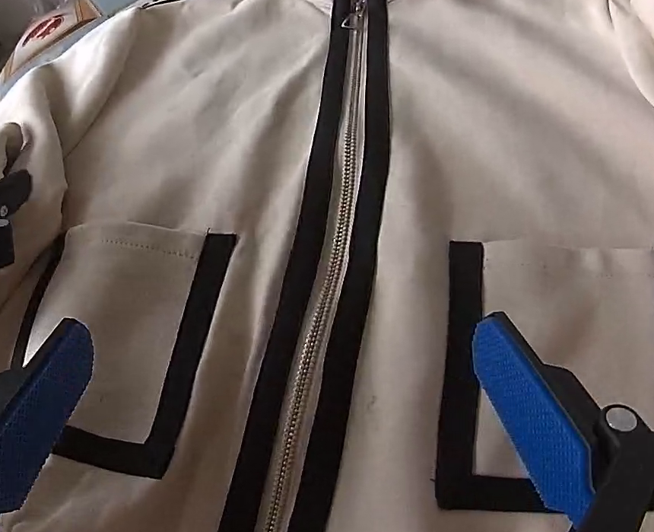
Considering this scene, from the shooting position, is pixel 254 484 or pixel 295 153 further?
pixel 295 153

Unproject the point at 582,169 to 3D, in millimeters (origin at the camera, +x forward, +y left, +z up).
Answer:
(217, -135, 45)

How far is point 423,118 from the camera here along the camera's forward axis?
25.0 cm

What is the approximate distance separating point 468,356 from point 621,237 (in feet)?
0.311

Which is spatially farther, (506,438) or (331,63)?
(331,63)

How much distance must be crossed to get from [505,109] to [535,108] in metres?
0.020

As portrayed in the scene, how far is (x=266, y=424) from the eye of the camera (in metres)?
0.185

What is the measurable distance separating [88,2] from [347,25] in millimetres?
325

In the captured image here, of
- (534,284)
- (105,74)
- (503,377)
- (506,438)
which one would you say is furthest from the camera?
(105,74)

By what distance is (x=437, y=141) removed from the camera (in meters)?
0.240

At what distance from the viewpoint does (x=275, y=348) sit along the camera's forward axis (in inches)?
7.89

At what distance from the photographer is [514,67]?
26.0 cm

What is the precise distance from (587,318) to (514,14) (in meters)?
0.224

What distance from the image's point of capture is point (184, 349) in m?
0.205

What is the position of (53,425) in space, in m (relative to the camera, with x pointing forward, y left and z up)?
(0.084, 0.056, -0.036)

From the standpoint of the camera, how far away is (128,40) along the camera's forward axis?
1.054 ft

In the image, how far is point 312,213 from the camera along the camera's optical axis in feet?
0.762

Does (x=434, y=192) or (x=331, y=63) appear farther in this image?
(x=331, y=63)

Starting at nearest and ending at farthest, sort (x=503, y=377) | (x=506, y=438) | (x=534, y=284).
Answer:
1. (x=503, y=377)
2. (x=506, y=438)
3. (x=534, y=284)

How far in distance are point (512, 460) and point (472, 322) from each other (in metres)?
0.062

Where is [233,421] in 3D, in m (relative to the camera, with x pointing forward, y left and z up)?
(0.189, 0.038, -0.067)

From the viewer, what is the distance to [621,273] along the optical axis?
7.53 inches

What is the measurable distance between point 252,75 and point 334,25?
0.241 feet
